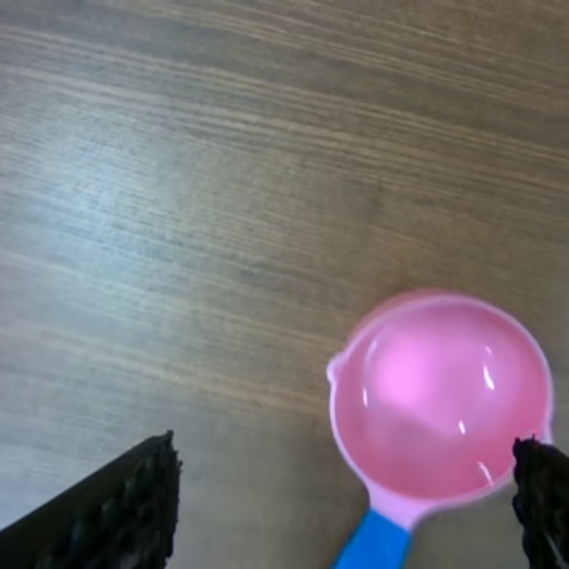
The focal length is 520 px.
forward gap from the fingertips along the gripper's pointing direction to the scoop seen at [440, 397]	0.090 meters
the scoop seen at [440, 397] L/R of the gripper	right
